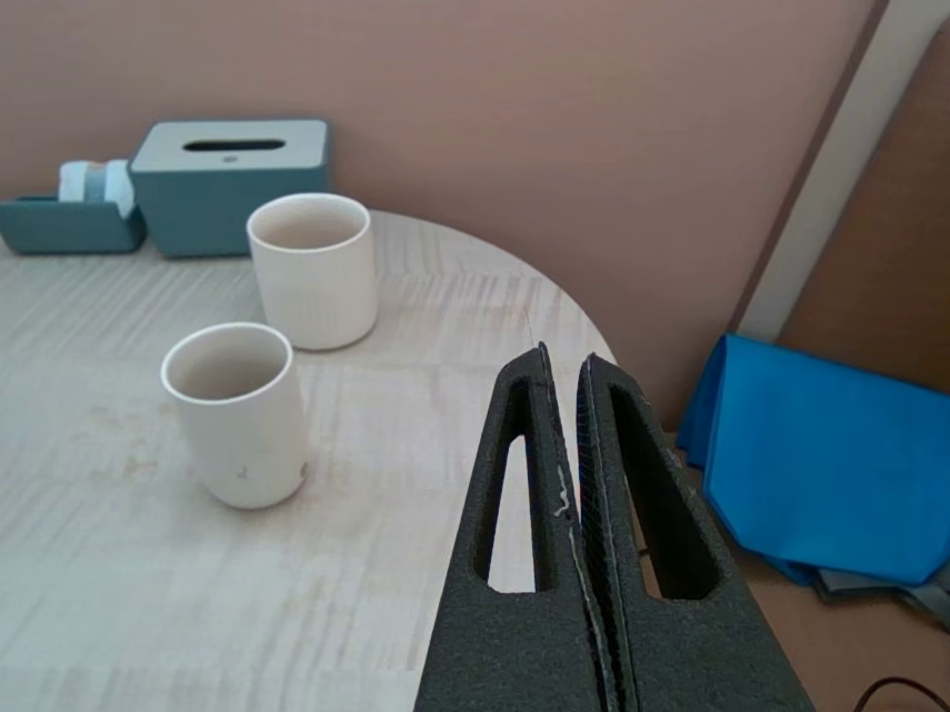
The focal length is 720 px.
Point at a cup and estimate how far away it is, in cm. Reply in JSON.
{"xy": [308, 231], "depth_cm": 58.9}
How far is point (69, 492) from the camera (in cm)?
46.5
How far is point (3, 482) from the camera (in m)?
0.47
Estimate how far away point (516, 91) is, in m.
0.71
